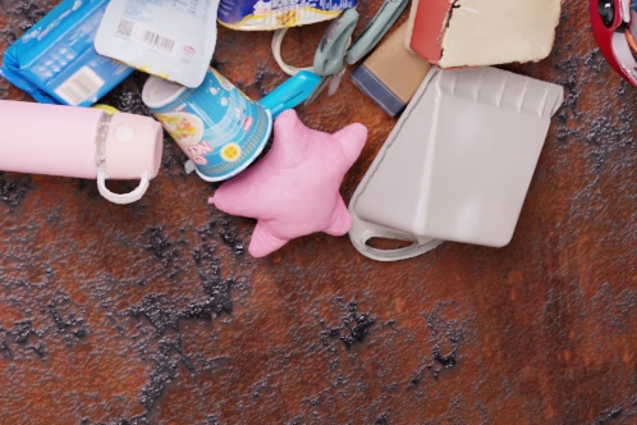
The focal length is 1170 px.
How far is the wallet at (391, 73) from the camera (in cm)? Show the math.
Edges: (350, 79), (408, 21)
Physical span ≈ 9.1 cm
Span in the image = sqrt((408 - 350)^2 + (79 - 21)^2) = 82 px
Depth = focal length * physical span / span in the image = 1170 * 9.1 / 82 = 129.8 cm
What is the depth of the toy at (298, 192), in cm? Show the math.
Edges: (209, 201), (344, 202)
Physical span ≈ 14.9 cm
Span in the image = sqrt((344 - 209)^2 + (202 - 201)^2) = 135 px
Depth = focal length * physical span / span in the image = 1170 * 14.9 / 135 = 129.1 cm
